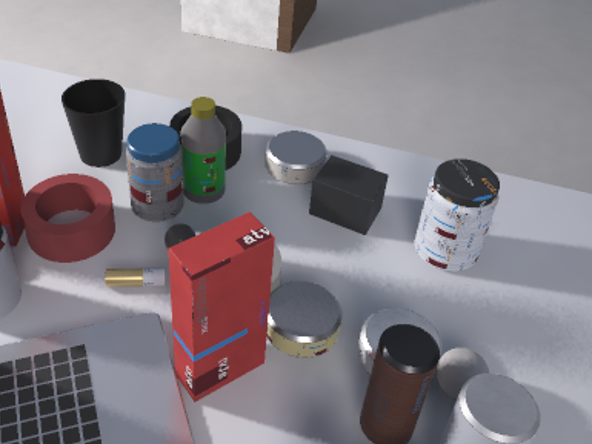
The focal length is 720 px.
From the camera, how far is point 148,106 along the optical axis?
1.105 metres

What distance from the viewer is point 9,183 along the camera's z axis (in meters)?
0.830

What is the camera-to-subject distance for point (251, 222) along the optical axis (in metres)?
0.661

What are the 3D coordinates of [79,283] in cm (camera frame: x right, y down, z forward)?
(-25.8, 7.4, 84.1)

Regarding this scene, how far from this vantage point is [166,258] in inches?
34.67

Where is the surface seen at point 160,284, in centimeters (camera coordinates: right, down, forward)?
(-15.9, 7.4, 84.0)

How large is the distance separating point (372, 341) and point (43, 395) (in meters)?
0.343

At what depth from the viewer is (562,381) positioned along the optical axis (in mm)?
805

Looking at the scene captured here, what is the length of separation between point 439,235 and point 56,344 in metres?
0.453

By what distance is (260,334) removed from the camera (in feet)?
2.432

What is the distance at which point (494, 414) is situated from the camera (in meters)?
0.626

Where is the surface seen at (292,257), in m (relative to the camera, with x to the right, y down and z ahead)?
(-0.005, 0.044, 0.900)

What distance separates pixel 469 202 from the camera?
0.824 m

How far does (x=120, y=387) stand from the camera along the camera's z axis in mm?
733

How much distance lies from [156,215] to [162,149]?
0.330ft
